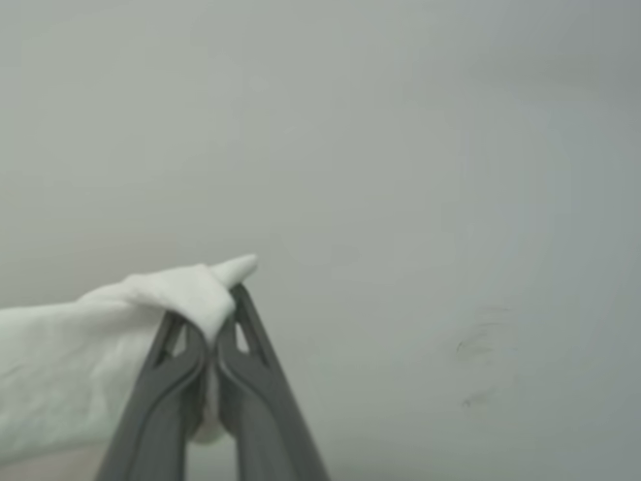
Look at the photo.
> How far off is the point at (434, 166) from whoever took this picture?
610 mm
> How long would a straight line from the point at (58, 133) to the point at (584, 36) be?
612 mm
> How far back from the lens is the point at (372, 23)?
557 mm
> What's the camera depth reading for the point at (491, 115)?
600 mm
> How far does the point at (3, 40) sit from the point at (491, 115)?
586 mm
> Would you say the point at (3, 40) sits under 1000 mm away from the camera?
Yes
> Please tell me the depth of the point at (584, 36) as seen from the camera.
583 mm
